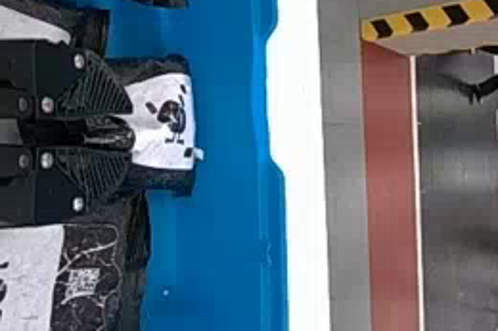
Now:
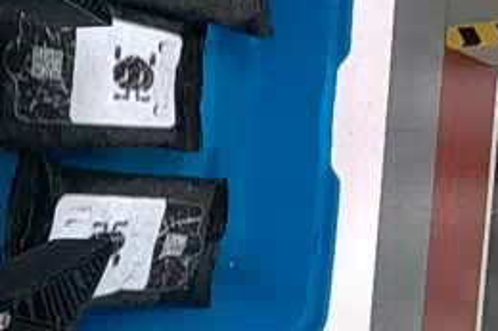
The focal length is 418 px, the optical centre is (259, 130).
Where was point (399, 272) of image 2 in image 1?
[344, 264]
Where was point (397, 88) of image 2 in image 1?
[321, 84]
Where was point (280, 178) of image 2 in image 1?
[215, 178]
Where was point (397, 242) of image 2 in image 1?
[338, 234]
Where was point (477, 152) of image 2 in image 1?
[401, 137]
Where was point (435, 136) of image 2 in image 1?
[362, 127]
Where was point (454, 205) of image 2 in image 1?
[387, 191]
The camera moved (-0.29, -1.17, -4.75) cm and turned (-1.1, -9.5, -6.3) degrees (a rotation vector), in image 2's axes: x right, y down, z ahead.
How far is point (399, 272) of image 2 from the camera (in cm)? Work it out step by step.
Same point in image 1: (344, 264)
Lens distortion: small
Without the rotation = (344, 264) rotated by (1.1, 9.5, 6.3) degrees = (403, 274)
Disparity in x = 403 - 399 = 4 px, too small to triangulate
Estimated depth ≈ 204.5 cm
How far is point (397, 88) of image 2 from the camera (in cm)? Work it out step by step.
Same point in image 1: (321, 84)
Lens distortion: small
Without the rotation = (321, 84) rotated by (1.1, 9.5, 6.3) degrees = (400, 85)
Disparity in x = 400 - 397 = 3 px, too small to triangulate
Estimated depth ≈ 192.7 cm
